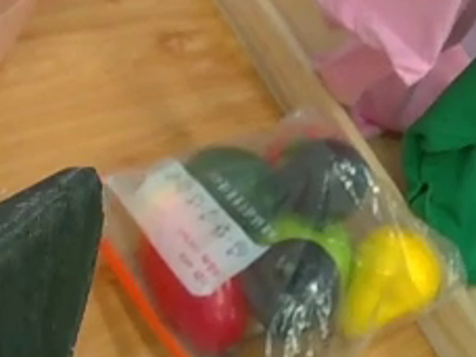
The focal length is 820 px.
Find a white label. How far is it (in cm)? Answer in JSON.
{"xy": [188, 228], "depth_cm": 56.3}
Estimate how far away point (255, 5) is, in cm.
80.2
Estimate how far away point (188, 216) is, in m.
0.57
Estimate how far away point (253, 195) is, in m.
0.57
